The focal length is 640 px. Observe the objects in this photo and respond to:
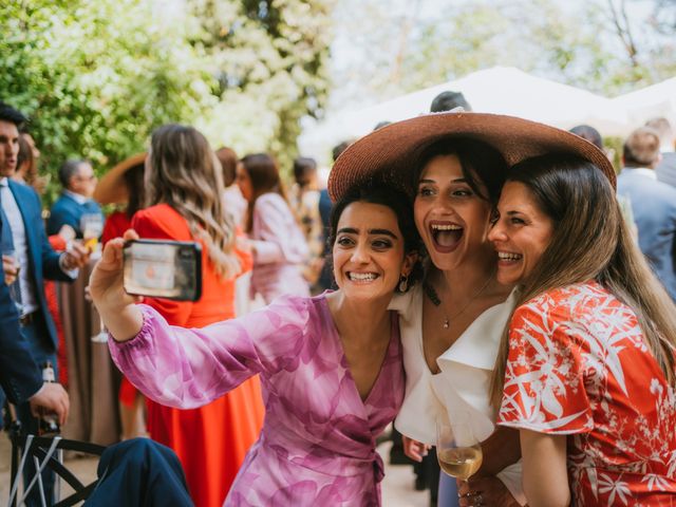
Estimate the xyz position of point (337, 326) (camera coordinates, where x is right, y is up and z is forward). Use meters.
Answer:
(0.00, -0.25, 2.19)

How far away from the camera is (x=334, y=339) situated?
2.13 metres

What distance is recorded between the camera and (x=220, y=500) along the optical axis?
3.22 m

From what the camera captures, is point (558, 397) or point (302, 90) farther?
point (302, 90)

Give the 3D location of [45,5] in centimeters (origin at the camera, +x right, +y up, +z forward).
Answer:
(-171, 145, 377)

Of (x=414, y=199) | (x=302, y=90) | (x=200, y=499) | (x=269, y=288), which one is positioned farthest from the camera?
(x=302, y=90)

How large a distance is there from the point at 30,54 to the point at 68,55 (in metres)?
0.38

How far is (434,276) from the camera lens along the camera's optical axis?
93.3 inches

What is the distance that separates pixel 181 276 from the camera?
1.22 metres

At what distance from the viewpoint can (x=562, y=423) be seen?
1.51m

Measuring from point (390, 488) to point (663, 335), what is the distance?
10.0 ft

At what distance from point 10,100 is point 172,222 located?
63.0 inches

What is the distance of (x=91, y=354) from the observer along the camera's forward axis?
486 cm

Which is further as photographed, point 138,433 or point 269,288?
point 269,288

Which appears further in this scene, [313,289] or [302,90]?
[302,90]

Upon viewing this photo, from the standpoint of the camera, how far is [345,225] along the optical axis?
2213mm

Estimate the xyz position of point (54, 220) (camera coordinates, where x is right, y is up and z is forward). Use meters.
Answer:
(-2.19, 0.26, 4.96)

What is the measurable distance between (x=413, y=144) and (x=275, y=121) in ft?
46.3

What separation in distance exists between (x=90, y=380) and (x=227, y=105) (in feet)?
36.3

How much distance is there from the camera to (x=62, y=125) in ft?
15.4

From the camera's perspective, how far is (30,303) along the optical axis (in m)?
3.37

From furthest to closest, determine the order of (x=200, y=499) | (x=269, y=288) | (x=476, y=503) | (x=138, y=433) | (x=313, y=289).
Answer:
(x=313, y=289)
(x=269, y=288)
(x=138, y=433)
(x=200, y=499)
(x=476, y=503)

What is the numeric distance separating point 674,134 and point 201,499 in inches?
255
